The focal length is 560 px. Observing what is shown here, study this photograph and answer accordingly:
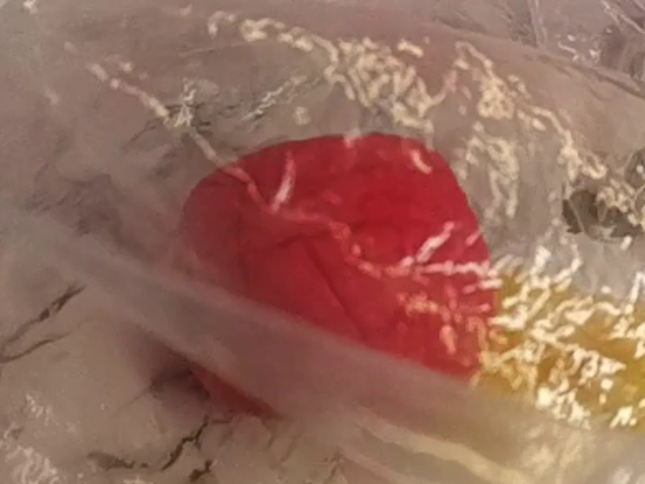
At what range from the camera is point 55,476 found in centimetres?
9.4

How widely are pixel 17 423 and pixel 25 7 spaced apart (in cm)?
11.3

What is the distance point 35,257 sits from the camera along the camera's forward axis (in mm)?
112

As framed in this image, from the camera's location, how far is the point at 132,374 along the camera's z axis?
115 millimetres

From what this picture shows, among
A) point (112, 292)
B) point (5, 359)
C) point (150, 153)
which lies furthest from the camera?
point (150, 153)

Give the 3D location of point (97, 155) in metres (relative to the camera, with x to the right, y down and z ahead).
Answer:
(-0.058, -0.022, 0.134)

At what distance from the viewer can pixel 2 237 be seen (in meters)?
0.109

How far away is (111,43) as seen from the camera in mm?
152

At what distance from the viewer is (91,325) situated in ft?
0.373

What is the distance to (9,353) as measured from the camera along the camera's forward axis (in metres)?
0.099

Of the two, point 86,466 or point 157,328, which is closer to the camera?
point 86,466

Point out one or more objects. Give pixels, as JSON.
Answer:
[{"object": "yellow lumpy fruit", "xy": [607, 371]}, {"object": "pinkish-red round fruit", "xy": [346, 249]}]

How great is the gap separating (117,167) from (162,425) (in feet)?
0.213

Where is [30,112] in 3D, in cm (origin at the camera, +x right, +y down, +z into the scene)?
(-7.4, -3.2, 12.5)

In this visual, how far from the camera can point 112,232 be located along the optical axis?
0.419 ft

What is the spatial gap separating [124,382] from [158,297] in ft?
0.072

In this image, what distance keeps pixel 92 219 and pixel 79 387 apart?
0.132 feet
